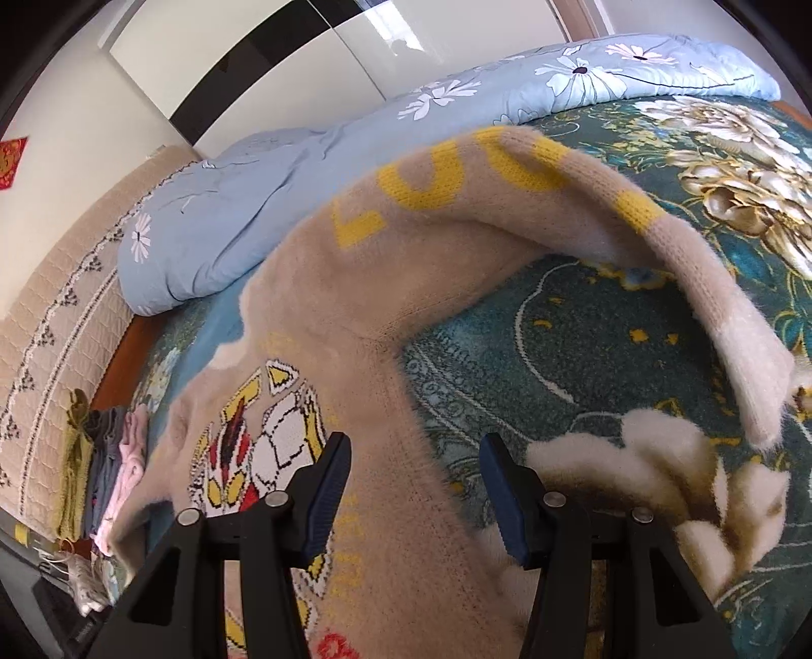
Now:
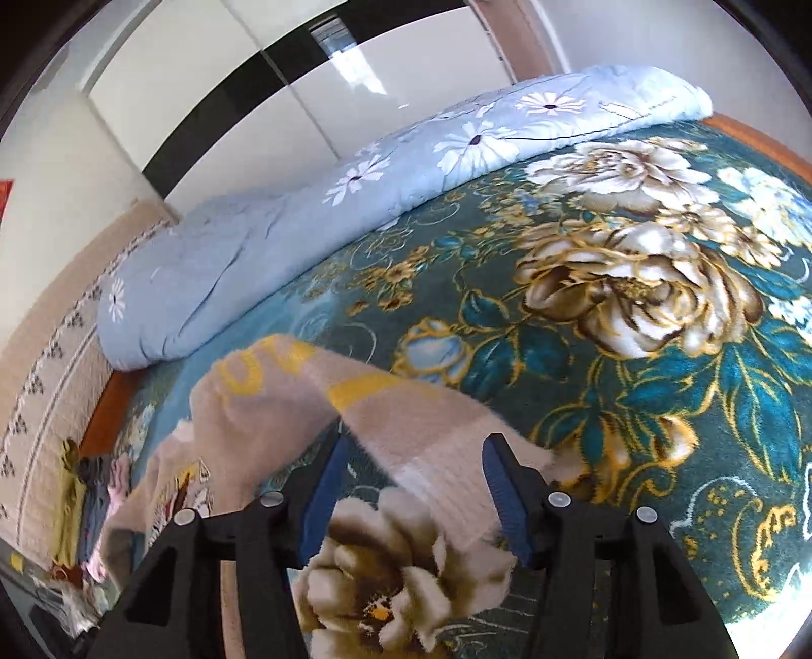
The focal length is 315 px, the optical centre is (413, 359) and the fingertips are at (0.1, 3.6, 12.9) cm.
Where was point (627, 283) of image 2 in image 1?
[781, 215]
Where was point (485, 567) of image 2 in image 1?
[763, 500]
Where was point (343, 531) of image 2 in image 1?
[571, 488]
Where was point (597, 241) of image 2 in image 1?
[742, 175]
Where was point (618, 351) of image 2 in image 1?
[799, 271]
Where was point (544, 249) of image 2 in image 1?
[699, 170]
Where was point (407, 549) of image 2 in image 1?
[680, 499]
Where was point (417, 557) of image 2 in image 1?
[695, 506]
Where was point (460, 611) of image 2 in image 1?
[742, 566]
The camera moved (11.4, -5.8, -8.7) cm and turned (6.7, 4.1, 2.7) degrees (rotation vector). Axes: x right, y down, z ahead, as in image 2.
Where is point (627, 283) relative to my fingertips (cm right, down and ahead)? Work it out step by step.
Match in image 1: (781, 215)
Lens distortion: too large to triangulate
Depth by eye ≈ 21.0 cm
Right of the camera ≈ 17.7 cm
Down from the camera ≈ -6.4 cm
From the fingertips = (right, down, depth) − fingertips = (17.7, -6.4, 21.0) − (0.1, 3.6, 12.9) = (17.6, -10.0, 8.1) cm
Would closing now pinch that exact spot? no
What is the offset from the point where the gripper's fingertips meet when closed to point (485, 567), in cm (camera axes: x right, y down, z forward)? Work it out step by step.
Match in image 1: (763, 500)
Lens distortion: too large to triangulate
Depth by eye ≈ 14.7 cm
Right of the camera ≈ 4.1 cm
Down from the camera ≈ 11.8 cm
From the fingertips = (right, down, depth) − fingertips = (4.1, 11.8, 14.7) − (0.1, 3.6, 12.9) = (4.0, 8.2, 1.8) cm
Would closing now pinch that exact spot? no
